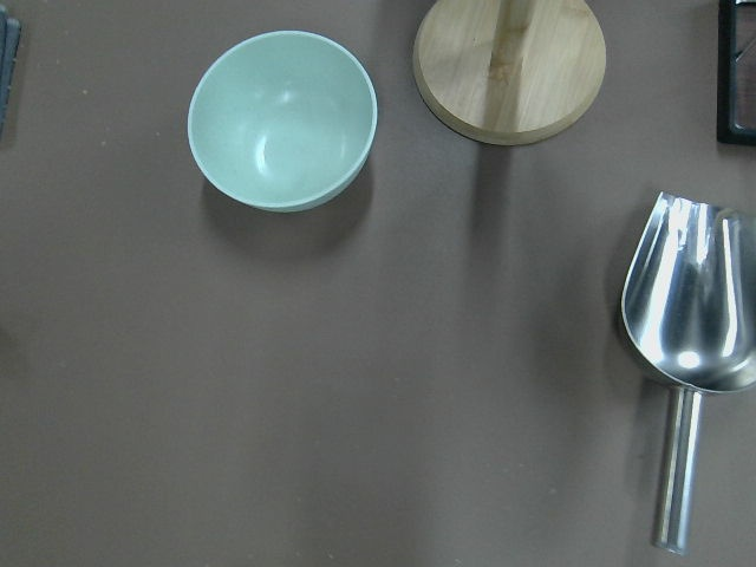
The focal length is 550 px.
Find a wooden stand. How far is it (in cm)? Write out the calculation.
Pixel: (509, 59)
Edges: (415, 72), (604, 72)
Size in pixels = 604 − 415 = 189 px
True size ≈ 14.5 cm
Depth = focal length × true size ÷ size in pixels = 550 × 14.5 ÷ 189 = 42.2 cm
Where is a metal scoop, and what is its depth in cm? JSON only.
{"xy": [691, 307], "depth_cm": 36.3}
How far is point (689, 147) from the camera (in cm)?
41.0
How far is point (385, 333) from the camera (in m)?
0.40
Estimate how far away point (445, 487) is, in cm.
37.1
